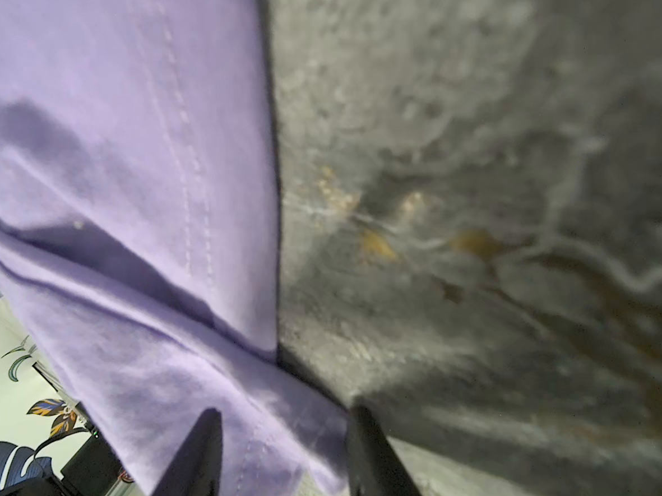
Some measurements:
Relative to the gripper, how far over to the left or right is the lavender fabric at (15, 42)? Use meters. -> 0.051 meters to the left
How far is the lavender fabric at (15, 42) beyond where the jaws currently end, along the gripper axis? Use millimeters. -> 13 millimeters
